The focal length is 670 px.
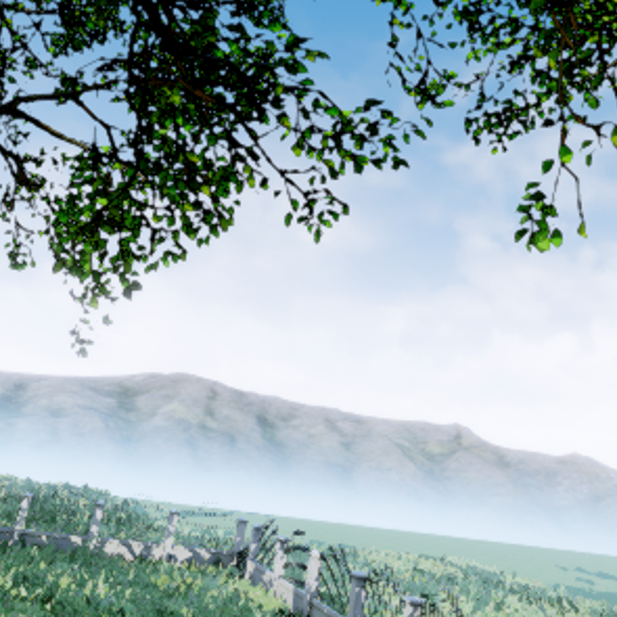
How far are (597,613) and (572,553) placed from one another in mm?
49870

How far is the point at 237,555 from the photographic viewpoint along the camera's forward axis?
107 ft

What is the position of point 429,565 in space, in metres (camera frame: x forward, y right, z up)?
(44.82, 7.42, -14.95)

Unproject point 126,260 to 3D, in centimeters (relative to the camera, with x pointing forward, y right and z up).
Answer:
(1102, -298, 90)

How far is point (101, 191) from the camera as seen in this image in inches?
404

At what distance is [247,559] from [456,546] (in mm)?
39691

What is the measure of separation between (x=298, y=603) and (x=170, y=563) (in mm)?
7124

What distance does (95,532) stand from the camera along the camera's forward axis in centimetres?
3068

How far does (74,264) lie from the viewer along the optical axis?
10.9 metres

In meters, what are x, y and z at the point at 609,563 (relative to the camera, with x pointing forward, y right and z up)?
(72.80, 29.96, -24.10)

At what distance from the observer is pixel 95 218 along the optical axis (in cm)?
1038

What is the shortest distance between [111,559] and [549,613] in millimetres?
19154

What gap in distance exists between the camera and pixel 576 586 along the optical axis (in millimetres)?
49978

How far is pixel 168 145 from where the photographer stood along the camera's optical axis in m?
9.48

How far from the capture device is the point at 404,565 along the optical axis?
42.0 meters

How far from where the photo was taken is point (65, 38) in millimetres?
34979
